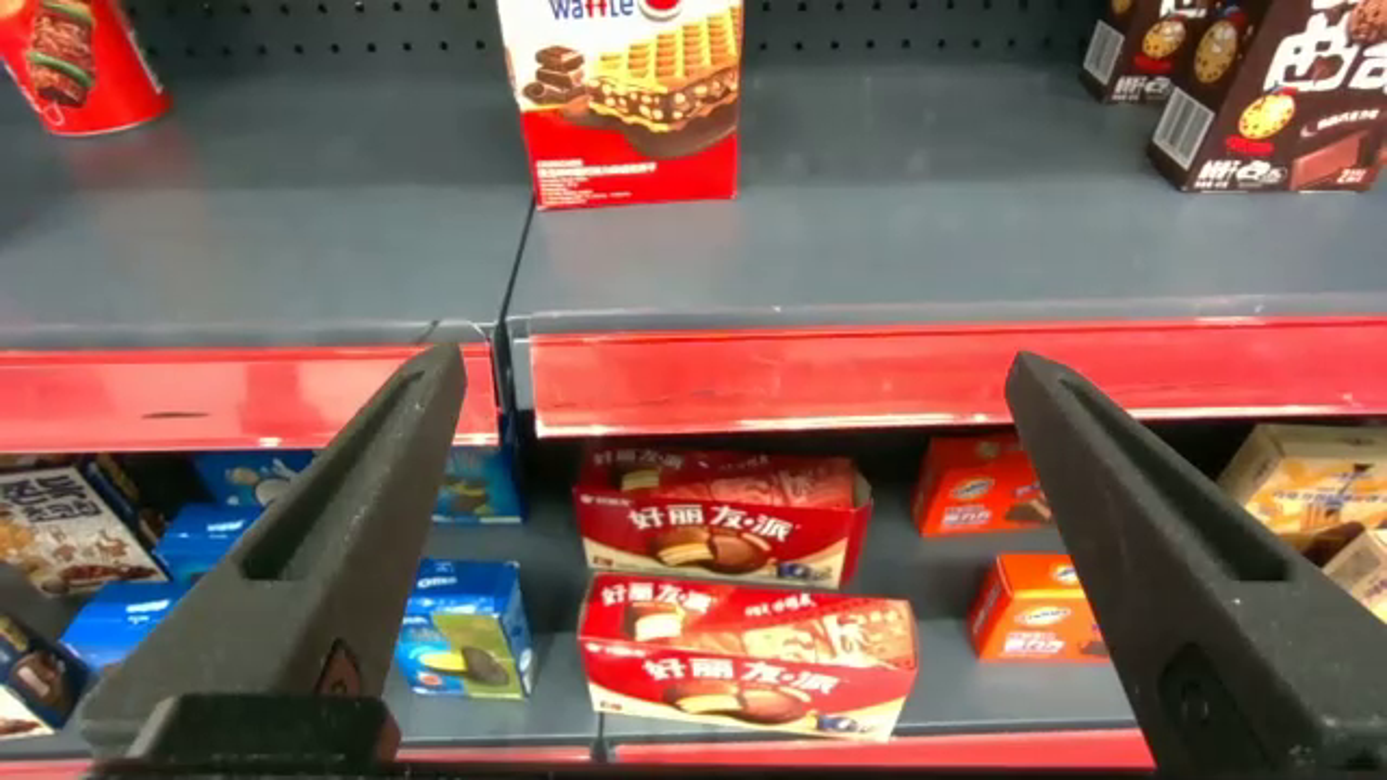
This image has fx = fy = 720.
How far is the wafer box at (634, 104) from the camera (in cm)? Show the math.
Physical size ≈ 9.0 cm
Endpoints: (519, 104), (737, 104)
Size in the image = 737 - 519 = 218 px
Depth = focal length · physical size / size in the image = 720 · 9.0 / 218 = 29.7 cm
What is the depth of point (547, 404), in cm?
26.0
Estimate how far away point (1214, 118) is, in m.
0.314
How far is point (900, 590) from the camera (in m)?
0.609
